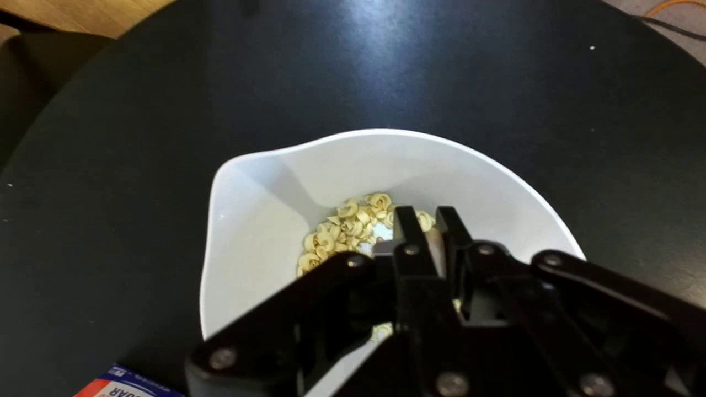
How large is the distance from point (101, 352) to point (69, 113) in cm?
29.7

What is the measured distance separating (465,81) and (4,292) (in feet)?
2.040

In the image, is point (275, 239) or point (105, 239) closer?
point (275, 239)

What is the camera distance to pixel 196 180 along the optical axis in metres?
0.475

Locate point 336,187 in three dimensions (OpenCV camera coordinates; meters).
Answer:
(-0.018, -0.010, 0.385)

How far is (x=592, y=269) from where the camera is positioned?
0.117 metres

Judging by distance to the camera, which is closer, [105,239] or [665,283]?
[665,283]

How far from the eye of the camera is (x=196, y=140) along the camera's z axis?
470mm

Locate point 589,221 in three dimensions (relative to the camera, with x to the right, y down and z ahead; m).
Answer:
(0.248, 0.025, 0.429)

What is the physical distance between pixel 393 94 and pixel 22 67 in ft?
2.896

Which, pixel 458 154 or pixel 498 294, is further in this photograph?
pixel 458 154

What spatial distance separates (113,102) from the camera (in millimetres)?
477

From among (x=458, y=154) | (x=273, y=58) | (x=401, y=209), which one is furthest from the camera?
(x=273, y=58)

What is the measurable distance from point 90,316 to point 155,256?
120mm

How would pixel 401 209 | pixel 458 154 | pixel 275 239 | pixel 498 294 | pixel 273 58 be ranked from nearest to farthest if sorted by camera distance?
1. pixel 498 294
2. pixel 401 209
3. pixel 458 154
4. pixel 275 239
5. pixel 273 58

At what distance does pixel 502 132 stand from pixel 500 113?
0.020 meters

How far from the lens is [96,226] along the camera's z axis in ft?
1.618

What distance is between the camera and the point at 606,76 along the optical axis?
41.7cm

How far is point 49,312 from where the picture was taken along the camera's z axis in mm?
512

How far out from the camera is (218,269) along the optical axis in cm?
31.6

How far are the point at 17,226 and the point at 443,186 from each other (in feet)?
1.719

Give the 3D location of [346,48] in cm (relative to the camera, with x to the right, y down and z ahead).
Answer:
(-1.0, -16.5, 44.3)

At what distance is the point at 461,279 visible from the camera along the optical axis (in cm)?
13.6
